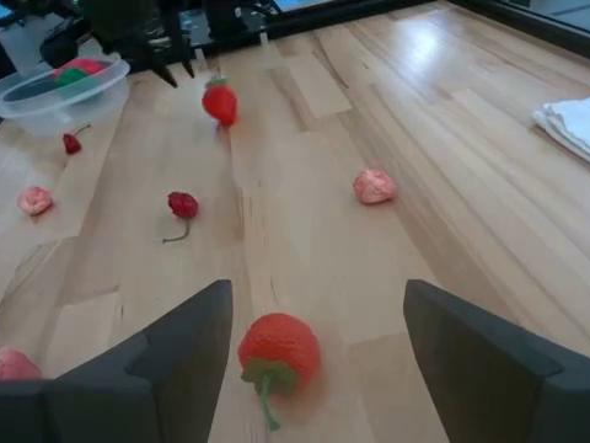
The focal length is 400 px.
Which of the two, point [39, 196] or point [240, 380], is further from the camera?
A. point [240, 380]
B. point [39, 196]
B.
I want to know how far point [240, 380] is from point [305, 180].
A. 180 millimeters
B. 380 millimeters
A.
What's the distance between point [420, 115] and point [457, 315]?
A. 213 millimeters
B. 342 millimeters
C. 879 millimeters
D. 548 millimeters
B.
